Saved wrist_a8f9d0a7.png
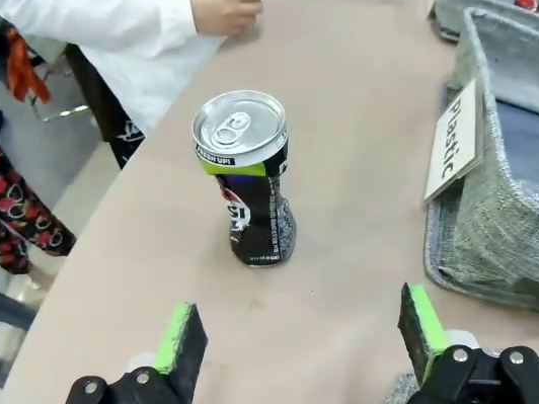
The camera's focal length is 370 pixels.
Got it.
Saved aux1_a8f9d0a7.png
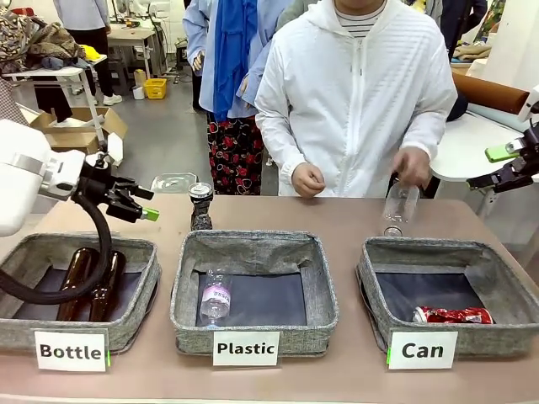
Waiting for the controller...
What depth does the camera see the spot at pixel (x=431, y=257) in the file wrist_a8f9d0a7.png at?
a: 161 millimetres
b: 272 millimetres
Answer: b
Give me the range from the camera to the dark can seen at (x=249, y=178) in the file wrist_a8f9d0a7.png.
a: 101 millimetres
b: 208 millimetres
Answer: b
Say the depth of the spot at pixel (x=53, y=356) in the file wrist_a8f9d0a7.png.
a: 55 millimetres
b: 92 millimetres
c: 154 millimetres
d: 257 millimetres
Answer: d
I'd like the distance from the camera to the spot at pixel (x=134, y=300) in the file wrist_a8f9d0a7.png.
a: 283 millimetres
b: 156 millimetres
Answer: a
